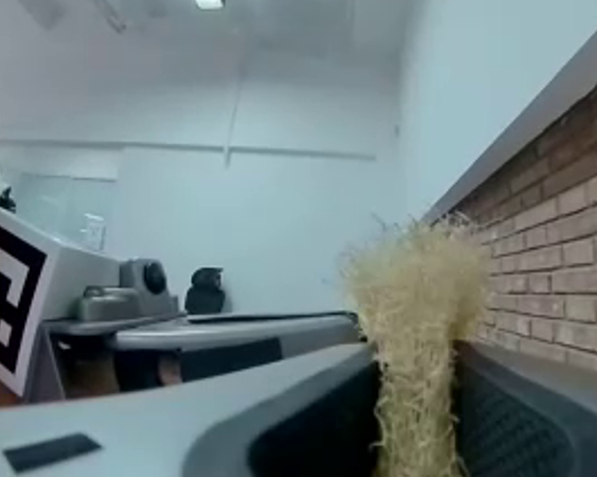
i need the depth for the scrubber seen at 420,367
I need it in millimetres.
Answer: About 97 mm from the camera.
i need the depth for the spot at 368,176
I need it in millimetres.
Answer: About 2707 mm from the camera.
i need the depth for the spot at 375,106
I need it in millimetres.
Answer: About 2750 mm from the camera.
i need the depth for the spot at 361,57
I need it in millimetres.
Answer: About 2826 mm from the camera.
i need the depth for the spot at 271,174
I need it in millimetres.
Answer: About 2824 mm from the camera.
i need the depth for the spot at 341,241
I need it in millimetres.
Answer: About 2668 mm from the camera.
